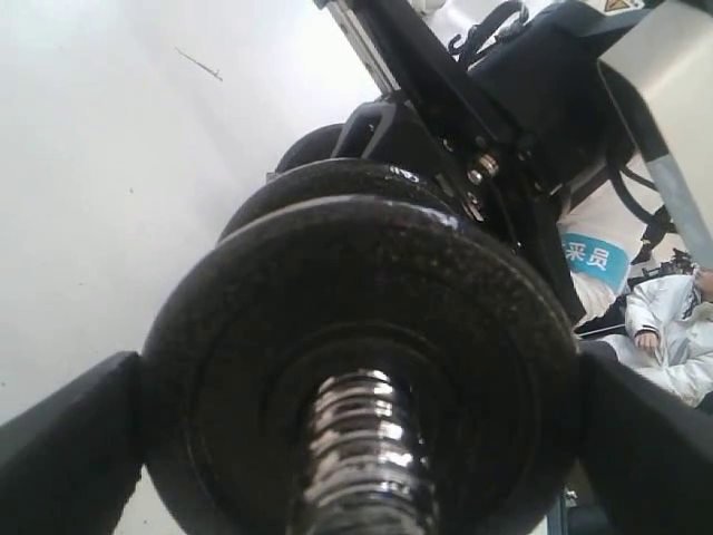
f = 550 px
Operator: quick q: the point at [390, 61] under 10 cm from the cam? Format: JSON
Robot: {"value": false}
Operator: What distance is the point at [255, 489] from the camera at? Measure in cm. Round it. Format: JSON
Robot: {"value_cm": 11}
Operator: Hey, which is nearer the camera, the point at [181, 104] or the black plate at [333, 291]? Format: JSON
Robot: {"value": "black plate at [333, 291]"}
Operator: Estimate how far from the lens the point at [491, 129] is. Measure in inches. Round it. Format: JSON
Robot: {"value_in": 7}
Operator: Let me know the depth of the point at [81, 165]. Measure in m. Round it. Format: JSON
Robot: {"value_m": 0.21}
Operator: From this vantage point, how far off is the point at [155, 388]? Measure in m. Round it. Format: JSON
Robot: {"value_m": 0.10}
